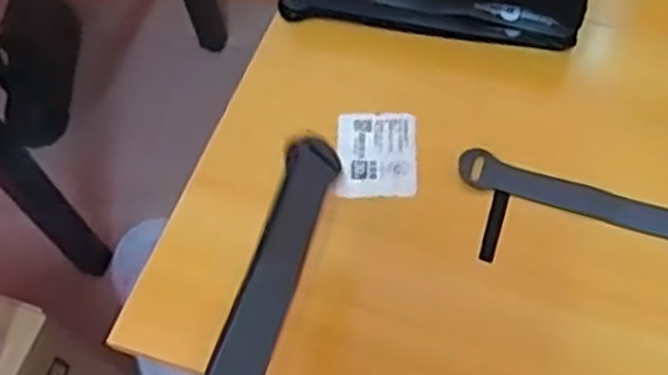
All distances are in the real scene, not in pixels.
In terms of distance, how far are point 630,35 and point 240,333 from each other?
0.378 m

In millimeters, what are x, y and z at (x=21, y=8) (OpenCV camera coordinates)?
(-438, -256, 1179)

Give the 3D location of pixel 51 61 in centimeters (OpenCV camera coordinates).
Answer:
(-38.9, -17.8, 116.0)

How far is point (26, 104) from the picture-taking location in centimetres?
113.0

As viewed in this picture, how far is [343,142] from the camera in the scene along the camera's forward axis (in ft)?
1.650

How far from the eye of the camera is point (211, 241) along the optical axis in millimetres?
500

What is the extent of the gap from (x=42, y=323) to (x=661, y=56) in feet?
1.765

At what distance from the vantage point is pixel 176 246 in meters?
0.489

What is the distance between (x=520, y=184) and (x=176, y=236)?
0.684ft

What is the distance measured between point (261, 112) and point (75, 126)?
0.675 m

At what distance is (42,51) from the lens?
3.827ft

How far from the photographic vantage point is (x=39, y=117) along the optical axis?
1.123 m

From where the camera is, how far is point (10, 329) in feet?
2.312

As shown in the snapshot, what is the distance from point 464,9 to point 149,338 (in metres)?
0.277

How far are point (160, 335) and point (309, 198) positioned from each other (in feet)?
0.502

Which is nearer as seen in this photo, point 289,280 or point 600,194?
point 289,280

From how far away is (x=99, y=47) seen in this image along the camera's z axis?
123.4 centimetres

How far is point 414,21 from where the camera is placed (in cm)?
52.5

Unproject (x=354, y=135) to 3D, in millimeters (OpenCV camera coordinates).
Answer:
(14, -33, 506)

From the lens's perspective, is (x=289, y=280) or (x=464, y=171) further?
(x=464, y=171)
